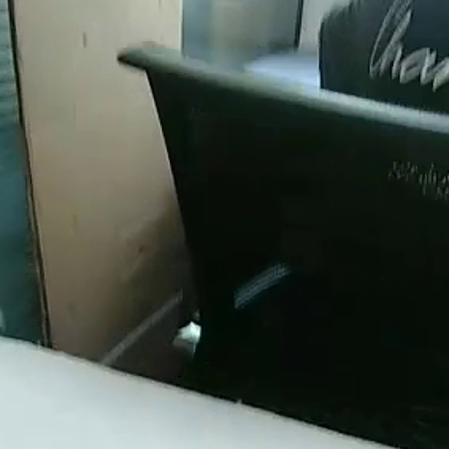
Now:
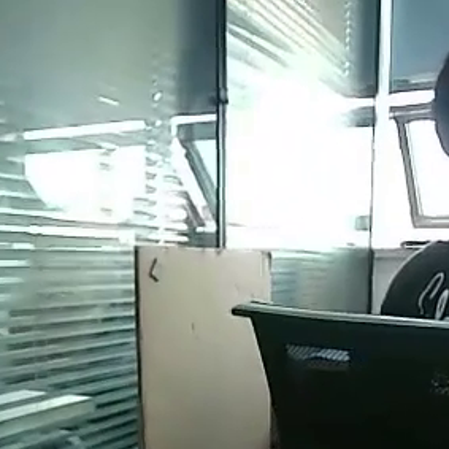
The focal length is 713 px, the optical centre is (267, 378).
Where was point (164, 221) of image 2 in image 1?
out of view
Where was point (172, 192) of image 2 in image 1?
out of view
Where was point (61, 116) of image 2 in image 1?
out of view
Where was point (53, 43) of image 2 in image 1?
out of view
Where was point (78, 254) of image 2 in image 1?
out of view
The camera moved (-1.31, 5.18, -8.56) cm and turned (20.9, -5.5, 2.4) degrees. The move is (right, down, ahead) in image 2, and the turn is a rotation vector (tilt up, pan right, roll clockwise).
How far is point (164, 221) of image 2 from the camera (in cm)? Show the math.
Same point in image 1: out of view, so can't triangulate
Estimated depth ≈ 134.4 cm
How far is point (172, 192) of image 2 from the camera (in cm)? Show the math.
Same point in image 1: out of view, so can't triangulate
Estimated depth ≈ 135.5 cm
